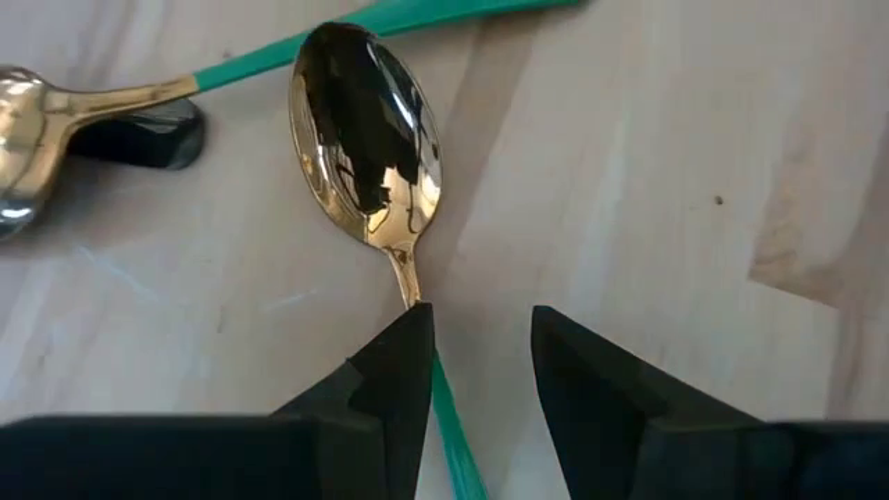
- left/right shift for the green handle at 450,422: 0.8 cm to the left
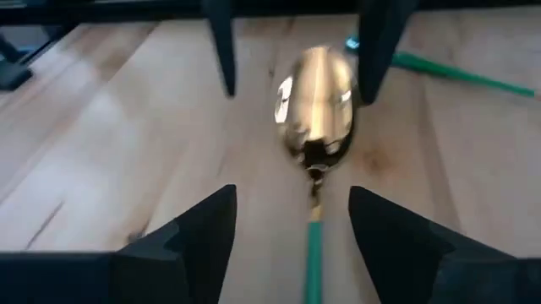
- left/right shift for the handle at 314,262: 0.7 cm to the right
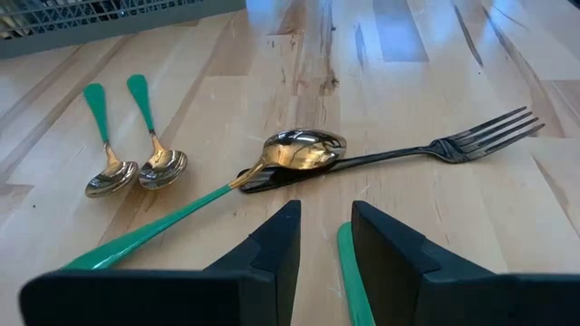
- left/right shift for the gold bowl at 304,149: 0.3 cm to the left
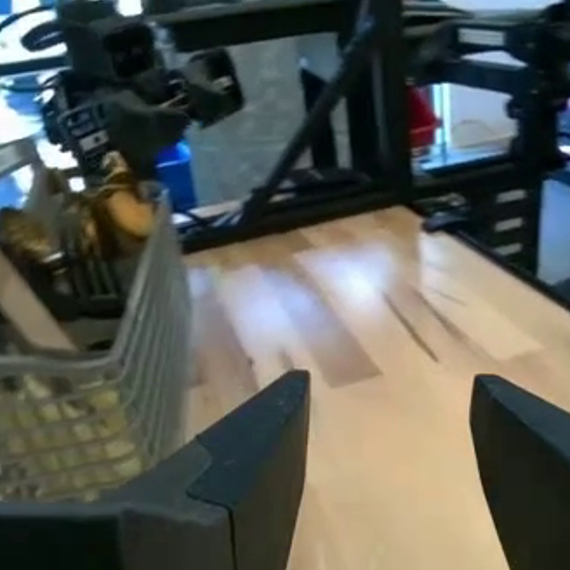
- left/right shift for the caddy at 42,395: 15.2 cm to the left
